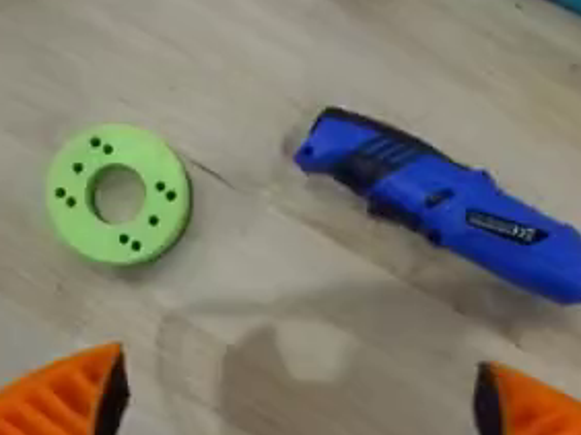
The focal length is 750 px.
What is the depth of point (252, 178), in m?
0.492
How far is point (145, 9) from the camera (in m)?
0.488
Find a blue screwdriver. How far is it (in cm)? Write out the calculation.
Location: (435, 194)
Opposite edges: (452, 248), (487, 176)
Apparent size = sqrt((487 - 452)^2 + (248 - 176)^2) = 80 px
Actual size ≈ 4.9 cm
Distance = focal length * actual size / apparent size = 750 * 4.9 / 80 = 45.9 cm
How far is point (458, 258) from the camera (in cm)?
49.5
